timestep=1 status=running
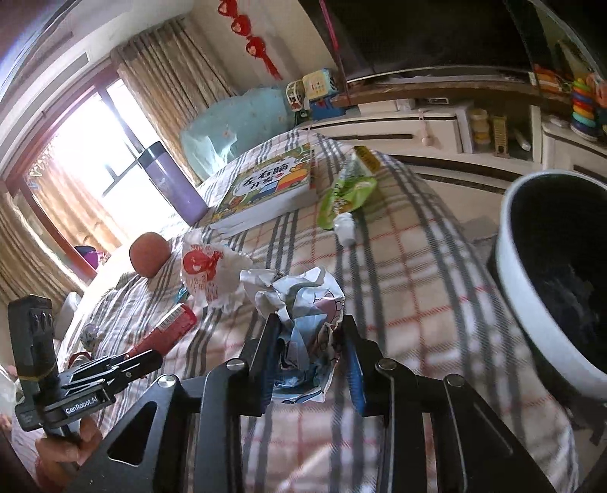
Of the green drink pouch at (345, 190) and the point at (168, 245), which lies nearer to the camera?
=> the green drink pouch at (345, 190)
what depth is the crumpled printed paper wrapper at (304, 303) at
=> 0.110 m
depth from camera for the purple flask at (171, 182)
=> 0.390 m
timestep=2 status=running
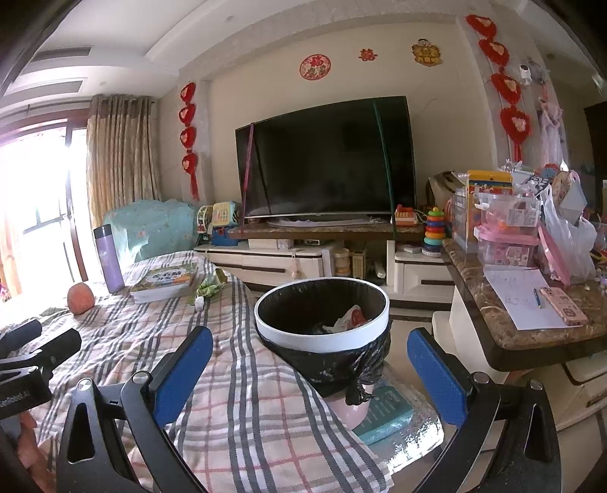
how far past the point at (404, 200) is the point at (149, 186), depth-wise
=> 1.034 m
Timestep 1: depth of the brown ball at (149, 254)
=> 0.369 m
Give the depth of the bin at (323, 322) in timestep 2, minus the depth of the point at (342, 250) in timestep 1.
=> 0.229 m
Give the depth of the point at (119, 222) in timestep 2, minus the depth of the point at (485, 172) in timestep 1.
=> 0.838 m
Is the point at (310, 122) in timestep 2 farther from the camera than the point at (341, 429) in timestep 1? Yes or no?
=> yes
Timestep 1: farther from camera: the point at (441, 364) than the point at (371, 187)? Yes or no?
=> no
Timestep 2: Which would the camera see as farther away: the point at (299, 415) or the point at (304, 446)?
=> the point at (299, 415)
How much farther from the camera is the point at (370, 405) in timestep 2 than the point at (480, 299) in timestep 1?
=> 0.278 m
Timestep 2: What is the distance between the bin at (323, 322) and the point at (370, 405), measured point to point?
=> 0.199 m
